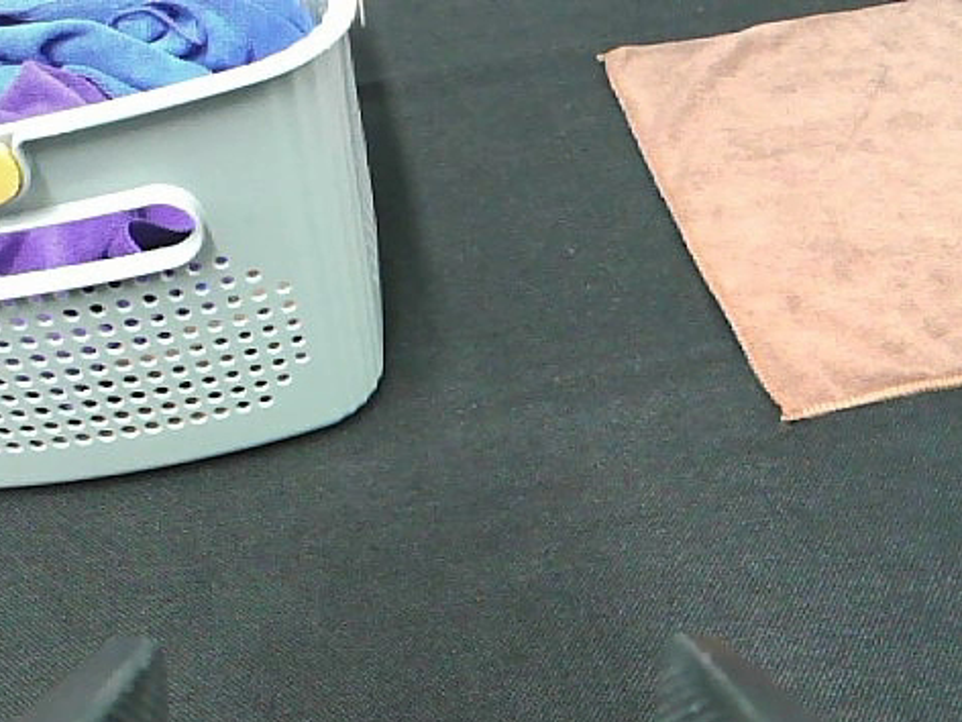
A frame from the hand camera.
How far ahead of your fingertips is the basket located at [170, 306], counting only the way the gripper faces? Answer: 11.3in from the fingertips.
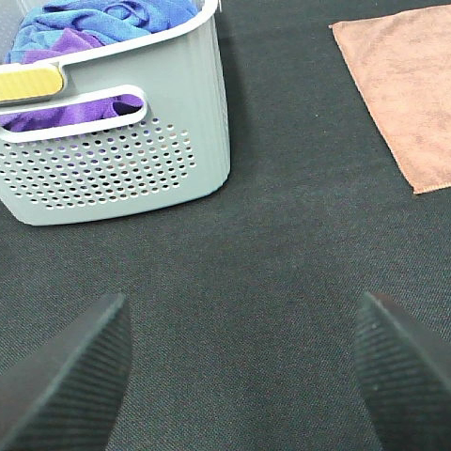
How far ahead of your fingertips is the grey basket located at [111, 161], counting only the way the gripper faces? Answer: 11.6in from the fingertips.
